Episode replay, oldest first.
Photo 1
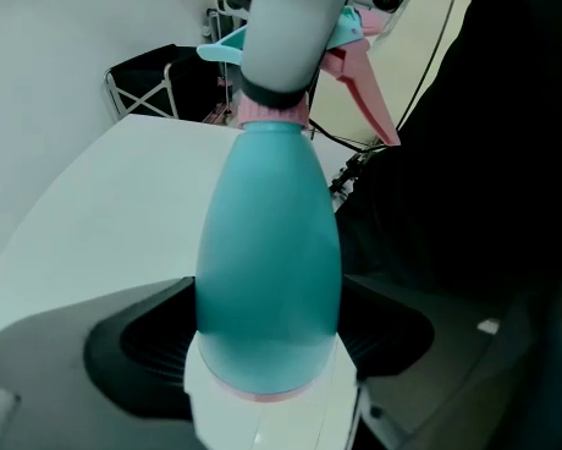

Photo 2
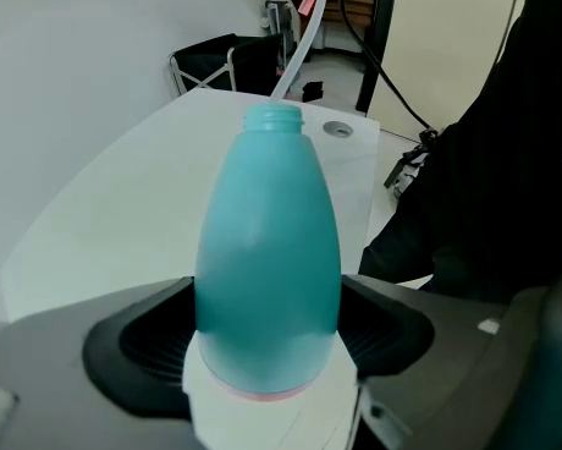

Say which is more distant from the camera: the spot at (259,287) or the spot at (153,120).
The spot at (153,120)
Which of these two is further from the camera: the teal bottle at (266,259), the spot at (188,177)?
The spot at (188,177)
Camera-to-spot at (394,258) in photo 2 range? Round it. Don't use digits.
Forty-four centimetres
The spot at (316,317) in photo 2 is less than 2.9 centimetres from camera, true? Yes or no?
No
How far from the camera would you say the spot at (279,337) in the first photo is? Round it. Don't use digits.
Seven centimetres
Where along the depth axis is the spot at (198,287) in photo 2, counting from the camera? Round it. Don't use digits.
Seven centimetres
